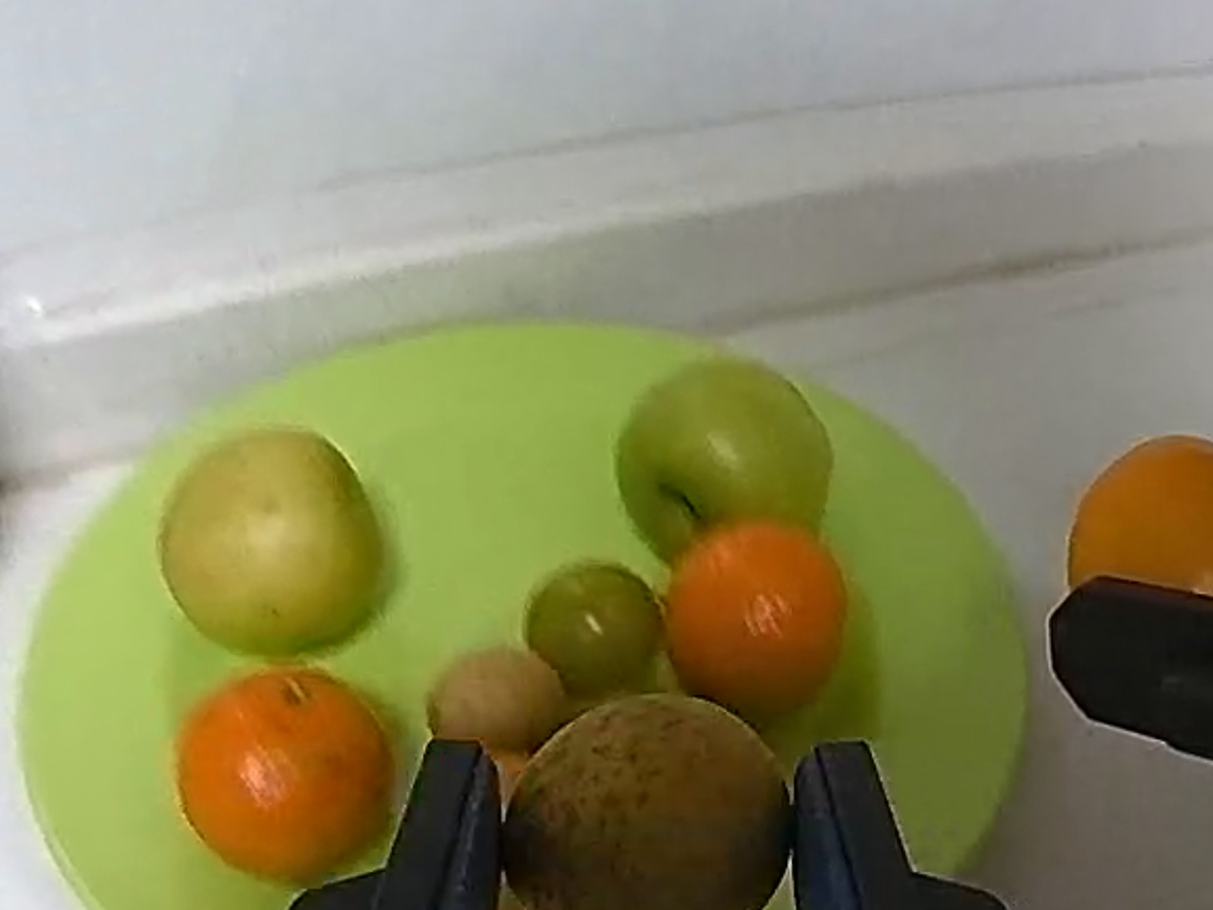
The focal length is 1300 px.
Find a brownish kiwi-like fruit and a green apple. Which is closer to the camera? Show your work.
Brownish kiwi-like fruit: pixel (653, 809), depth ≈ 11.4 cm
Green apple: pixel (723, 439), depth ≈ 28.3 cm
Comparison: 11.4 < 28.3
Answer: brownish kiwi-like fruit
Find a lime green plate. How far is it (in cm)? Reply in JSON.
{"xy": [476, 439], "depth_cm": 34.0}
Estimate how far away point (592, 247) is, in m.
0.369
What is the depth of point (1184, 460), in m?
0.162
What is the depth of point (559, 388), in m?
0.350
